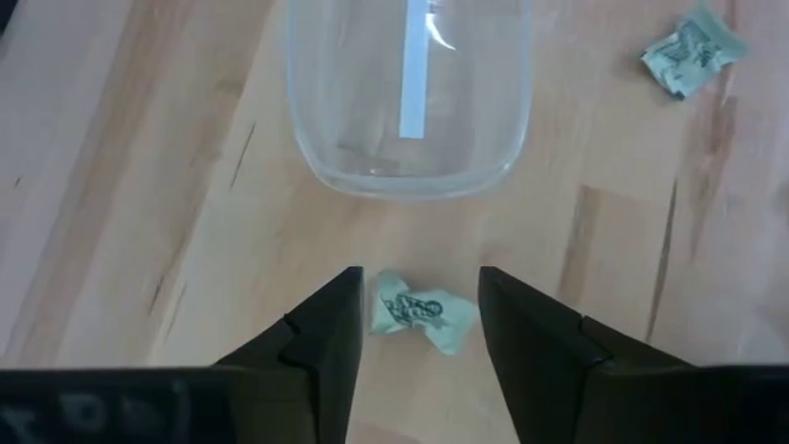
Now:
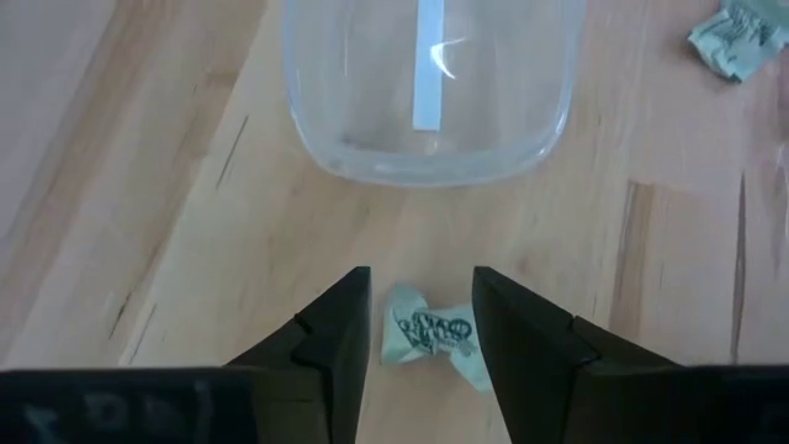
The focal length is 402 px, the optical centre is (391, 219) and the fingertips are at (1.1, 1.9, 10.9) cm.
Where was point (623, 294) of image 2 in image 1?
[567, 282]
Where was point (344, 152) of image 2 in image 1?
[340, 173]
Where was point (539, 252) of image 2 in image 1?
[502, 245]
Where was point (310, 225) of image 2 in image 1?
[310, 223]
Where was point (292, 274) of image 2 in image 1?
[297, 265]
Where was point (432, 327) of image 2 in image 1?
[411, 306]
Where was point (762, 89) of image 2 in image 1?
[701, 105]
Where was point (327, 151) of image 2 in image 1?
[325, 170]
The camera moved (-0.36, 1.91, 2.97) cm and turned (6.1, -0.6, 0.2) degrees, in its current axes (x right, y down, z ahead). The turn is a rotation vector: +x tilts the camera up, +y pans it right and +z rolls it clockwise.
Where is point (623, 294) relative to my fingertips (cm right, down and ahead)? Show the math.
Same point in image 1: (567, 282)
Lens distortion: small
Corrected for the turn = (567, 282) rotated by (-6.1, 0.6, -0.2) degrees = (576, 327)
Shift in x = 576 - 623 = -47 px
Pixels from centre = 576 - 391 = 185 px
Depth = (focal length · move right - pixels from centre · move ahead) / shift = (402 · (-0.36) - 185 · 2.97) / (-47) = (-144.72 - 549.45) / (-47) = -694.17 / (-47) = 14.8 cm
Right of the camera = (x - centre x) · depth / focal length = (623 - 391) · 14.8 / 402 = 8.5 cm
Down from the camera = (y - centre y) · depth / focal length = (294 - 219) · 14.8 / 402 = 2.8 cm
From the fingertips = (right, down, depth) - fingertips = (8.5, 2.8, 14.8) - (1.1, 1.9, 10.9) = (7.4, 0.9, 3.9) cm
Between the fingers? no
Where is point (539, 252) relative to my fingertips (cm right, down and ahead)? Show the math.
Same point in image 1: (502, 245)
Lens distortion: small
Corrected for the turn = (502, 245) rotated by (-6.1, 0.6, -0.2) degrees = (508, 288)
Shift in y = 288 - 252 = 36 px
Pixels from centre = 288 - 219 = 69 px
Depth = (focal length · move down - pixels from centre · move ahead) / shift = (402 · 1.91 - 69 · 2.97) / 36 = (767.82 - 204.93) / 36 = 562.89 / 36 = 15.6 cm
Right of the camera = (x - centre x) · depth / focal length = (539 - 391) · 15.6 / 402 = 5.7 cm
Down from the camera = (y - centre y) · depth / focal length = (252 - 219) · 15.6 / 402 = 1.3 cm
From the fingertips = (right, down, depth) - fingertips = (5.7, 1.3, 15.6) - (1.1, 1.9, 10.9) = (4.6, -0.6, 4.7) cm
Between the fingers? no
